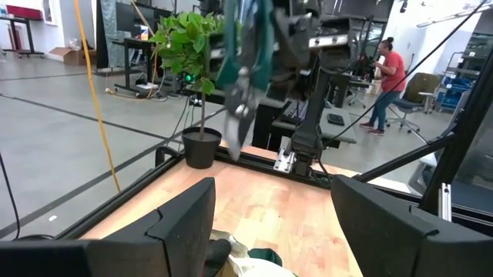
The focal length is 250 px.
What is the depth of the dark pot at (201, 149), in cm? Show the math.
Physical size ≈ 9.7 cm
Edges: (184, 148), (217, 148)
Apparent size = 217 − 184 = 33 px
Distance = focal length × physical size / apparent size = 250 × 9.7 / 33 = 73.5 cm
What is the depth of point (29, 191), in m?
1.83
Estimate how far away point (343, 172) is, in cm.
85.5
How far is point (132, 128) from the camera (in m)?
3.24
